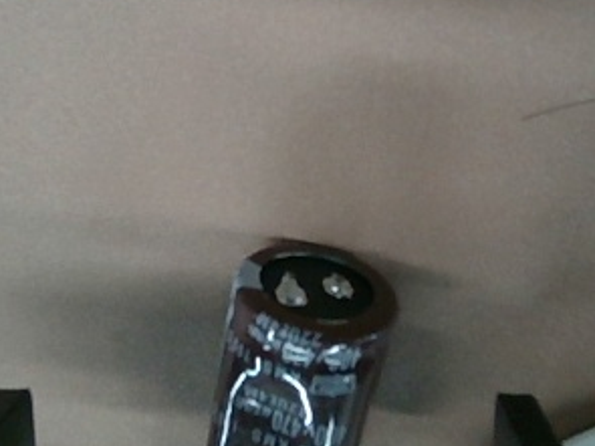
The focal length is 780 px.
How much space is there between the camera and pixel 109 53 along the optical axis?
14.1cm

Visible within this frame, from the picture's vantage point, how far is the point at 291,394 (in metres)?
0.139

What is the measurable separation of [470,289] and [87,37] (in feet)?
0.288

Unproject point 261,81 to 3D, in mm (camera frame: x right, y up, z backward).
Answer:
(-7, 26, -141)

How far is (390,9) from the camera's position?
132 millimetres

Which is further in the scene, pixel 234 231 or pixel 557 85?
pixel 234 231

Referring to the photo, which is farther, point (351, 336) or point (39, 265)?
point (39, 265)

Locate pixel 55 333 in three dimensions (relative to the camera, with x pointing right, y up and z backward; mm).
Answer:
(-52, -23, -172)

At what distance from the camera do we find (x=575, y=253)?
150 millimetres

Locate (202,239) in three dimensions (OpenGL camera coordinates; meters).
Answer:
(-0.019, -0.003, -0.158)

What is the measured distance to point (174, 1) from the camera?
13.6 centimetres

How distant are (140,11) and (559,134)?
3.10 inches

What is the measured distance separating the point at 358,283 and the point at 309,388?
0.021 m

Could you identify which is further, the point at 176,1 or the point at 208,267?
the point at 208,267

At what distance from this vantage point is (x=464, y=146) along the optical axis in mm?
143

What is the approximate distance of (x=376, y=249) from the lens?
0.155 m

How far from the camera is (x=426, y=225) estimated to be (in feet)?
0.495

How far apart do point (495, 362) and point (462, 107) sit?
0.056 meters

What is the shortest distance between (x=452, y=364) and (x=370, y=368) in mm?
33

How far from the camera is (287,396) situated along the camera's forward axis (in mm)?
139

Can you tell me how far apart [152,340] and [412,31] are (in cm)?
8.5
